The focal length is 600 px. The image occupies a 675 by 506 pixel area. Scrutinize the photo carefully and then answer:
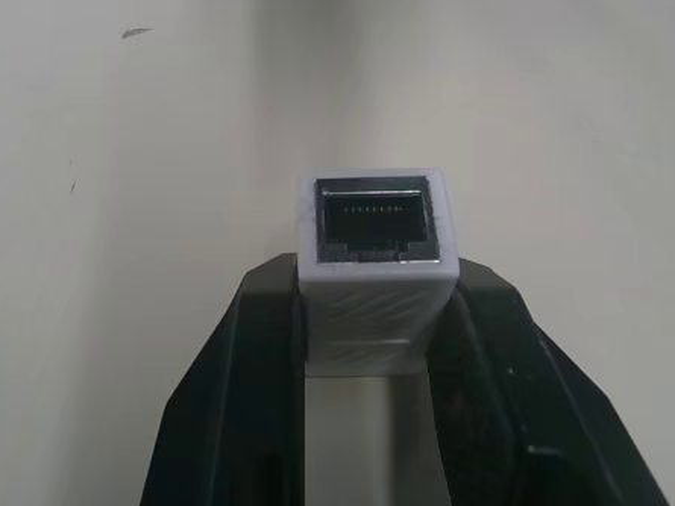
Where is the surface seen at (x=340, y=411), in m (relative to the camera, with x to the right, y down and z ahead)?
(0.000, 0.025, 0.097)

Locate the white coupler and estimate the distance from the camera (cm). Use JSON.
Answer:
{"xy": [373, 262], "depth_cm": 7.7}

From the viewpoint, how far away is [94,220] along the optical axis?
11.6 centimetres

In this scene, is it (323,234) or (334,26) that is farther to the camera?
(334,26)

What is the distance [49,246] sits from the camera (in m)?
0.113

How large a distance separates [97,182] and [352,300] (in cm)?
6.9

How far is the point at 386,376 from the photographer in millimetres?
100

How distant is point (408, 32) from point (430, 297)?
8.8cm

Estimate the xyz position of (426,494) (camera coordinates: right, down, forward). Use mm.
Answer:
(13, 36, 92)

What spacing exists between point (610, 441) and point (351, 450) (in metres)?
0.042

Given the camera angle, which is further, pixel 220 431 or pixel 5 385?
pixel 5 385

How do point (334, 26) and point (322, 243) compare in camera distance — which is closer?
point (322, 243)

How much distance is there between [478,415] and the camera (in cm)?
6.9

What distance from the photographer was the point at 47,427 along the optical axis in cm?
9.7

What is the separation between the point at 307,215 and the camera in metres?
0.081

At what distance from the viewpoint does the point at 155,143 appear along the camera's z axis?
0.126 meters

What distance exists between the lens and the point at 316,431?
9.5 cm
